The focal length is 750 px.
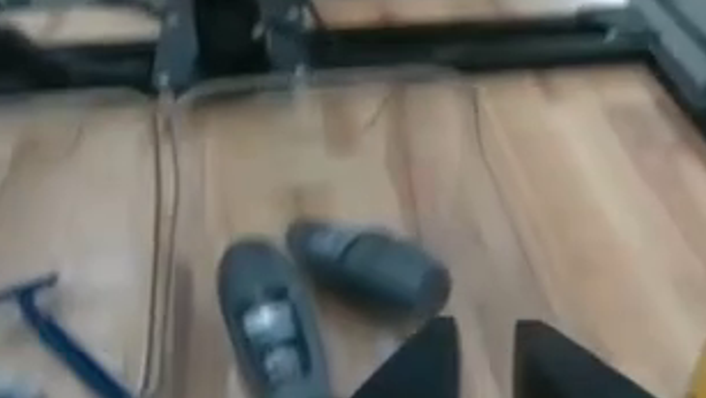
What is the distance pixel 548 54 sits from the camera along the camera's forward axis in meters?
0.65

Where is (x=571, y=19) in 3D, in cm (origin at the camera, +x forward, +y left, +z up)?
(69.2, -20.8, 17.0)

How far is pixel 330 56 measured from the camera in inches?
25.75

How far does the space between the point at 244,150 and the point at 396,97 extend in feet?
0.45

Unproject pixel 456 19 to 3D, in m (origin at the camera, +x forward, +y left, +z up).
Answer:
(0.703, -0.099, 0.169)

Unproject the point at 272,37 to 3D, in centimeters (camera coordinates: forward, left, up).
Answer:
(64.4, 6.6, 13.6)

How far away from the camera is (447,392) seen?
0.08m

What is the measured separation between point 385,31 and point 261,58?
0.13m

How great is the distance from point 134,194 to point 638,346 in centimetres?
34.8

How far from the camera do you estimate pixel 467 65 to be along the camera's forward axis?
649mm

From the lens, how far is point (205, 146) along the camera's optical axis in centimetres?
57.8

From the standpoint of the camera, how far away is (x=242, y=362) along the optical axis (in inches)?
15.13

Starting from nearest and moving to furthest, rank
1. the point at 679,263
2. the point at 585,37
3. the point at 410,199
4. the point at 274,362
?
the point at 274,362, the point at 679,263, the point at 410,199, the point at 585,37

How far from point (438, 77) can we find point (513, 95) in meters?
0.07

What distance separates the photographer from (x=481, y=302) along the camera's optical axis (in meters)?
0.44

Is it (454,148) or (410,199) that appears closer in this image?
(410,199)

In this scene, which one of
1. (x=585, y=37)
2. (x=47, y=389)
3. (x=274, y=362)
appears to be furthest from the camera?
(x=585, y=37)

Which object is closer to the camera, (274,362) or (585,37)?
(274,362)

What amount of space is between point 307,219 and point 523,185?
155mm

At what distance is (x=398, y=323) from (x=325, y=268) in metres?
0.05

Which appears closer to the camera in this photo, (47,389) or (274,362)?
(274,362)

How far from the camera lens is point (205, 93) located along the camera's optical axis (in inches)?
24.24

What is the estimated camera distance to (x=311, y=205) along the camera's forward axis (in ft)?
1.69
